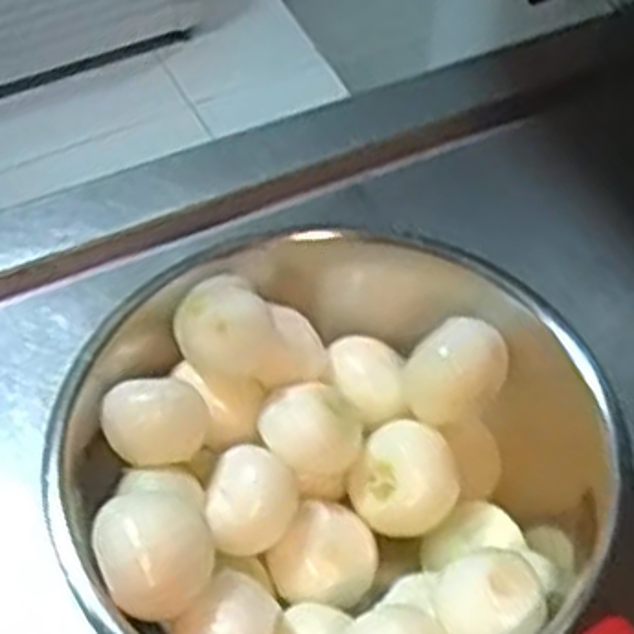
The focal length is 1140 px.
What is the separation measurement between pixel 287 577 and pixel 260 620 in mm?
78

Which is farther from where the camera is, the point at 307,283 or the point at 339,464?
the point at 307,283

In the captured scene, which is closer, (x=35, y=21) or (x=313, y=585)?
(x=313, y=585)

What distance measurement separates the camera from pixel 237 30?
217.0 cm

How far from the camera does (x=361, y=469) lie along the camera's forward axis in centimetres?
58.5

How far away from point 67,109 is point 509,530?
159.5 centimetres

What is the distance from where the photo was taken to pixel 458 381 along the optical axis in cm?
59.3

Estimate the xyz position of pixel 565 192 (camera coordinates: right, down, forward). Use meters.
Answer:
(0.169, -0.084, 0.776)

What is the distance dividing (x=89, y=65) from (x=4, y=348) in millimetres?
1433

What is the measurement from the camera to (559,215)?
2.514 ft

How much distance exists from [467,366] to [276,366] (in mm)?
99

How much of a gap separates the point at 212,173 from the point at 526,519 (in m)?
0.32

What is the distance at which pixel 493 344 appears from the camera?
585 mm

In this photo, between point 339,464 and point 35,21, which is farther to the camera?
point 35,21

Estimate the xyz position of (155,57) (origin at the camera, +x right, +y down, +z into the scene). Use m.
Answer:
(-0.295, -0.472, 2.105)

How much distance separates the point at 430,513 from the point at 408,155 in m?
0.29

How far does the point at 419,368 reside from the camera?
0.60 meters

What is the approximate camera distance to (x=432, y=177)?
0.78m

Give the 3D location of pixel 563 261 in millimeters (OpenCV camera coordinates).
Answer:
(163, -36, 752)

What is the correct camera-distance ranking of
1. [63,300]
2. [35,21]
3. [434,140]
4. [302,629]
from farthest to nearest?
[35,21]
[434,140]
[63,300]
[302,629]

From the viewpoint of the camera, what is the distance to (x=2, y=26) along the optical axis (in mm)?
1863

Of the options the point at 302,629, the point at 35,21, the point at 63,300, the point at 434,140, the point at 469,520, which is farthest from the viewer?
the point at 35,21

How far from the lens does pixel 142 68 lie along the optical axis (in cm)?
209.5
